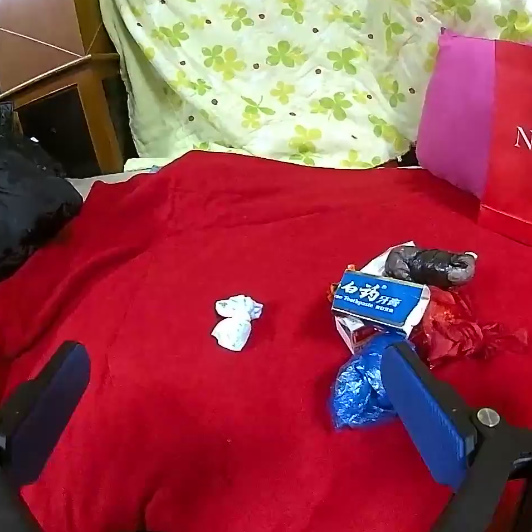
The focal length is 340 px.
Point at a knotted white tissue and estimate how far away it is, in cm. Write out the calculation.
Position in the image: (238, 310)
Edge pixels: (219, 344), (245, 295)
Span in pixels = sqrt((245 - 219)^2 + (344 - 295)^2) = 55 px
True span: about 7.2 cm
Distance from the camera = focal length * true span / span in pixels = 340 * 7.2 / 55 = 44.5 cm
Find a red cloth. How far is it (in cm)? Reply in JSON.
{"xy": [207, 445], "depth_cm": 29.8}
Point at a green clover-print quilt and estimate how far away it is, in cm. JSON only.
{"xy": [282, 20], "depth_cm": 91.6}
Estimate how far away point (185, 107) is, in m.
1.05
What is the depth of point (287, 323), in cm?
42.5
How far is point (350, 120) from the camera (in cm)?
94.6
